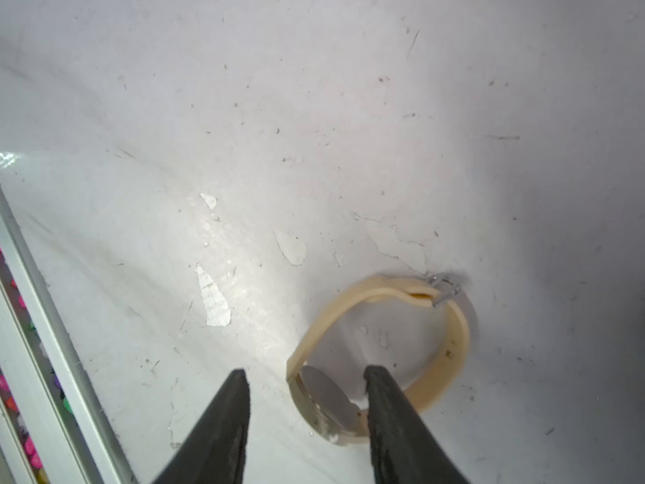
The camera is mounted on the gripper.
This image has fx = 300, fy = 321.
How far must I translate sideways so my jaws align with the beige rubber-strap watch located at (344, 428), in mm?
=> Right by 14 mm.
